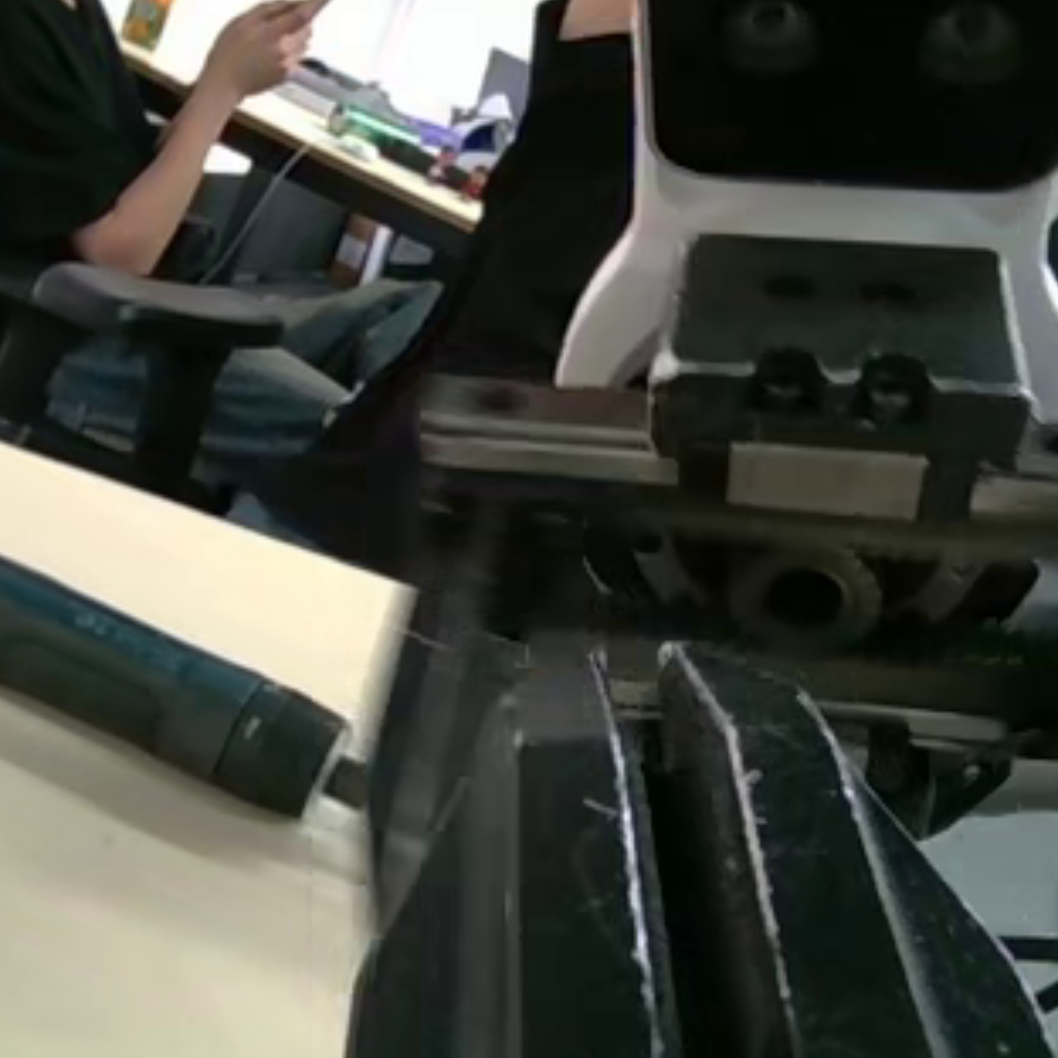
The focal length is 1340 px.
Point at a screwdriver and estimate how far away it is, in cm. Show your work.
Position in the image: (11, 629)
Opposite edges: (88, 725), (136, 620)
Span in pixels = √((136 − 88)² + (725 − 620)²) = 115 px
True span ≈ 3.7 cm
Depth = focal length × true span ÷ span in pixels = 1340 × 3.7 ÷ 115 = 43.1 cm
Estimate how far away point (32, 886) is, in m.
0.362
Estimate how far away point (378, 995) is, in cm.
6.6
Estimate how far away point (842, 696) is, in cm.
13.6
